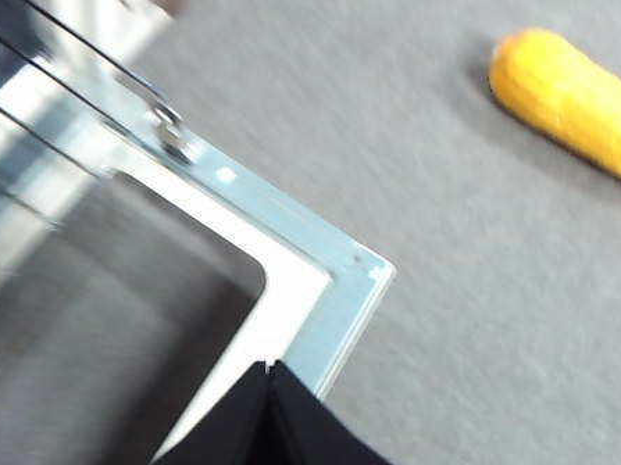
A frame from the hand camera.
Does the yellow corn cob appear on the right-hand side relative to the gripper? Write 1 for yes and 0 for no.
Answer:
1
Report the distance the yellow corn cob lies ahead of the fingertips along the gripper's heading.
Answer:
261 mm.
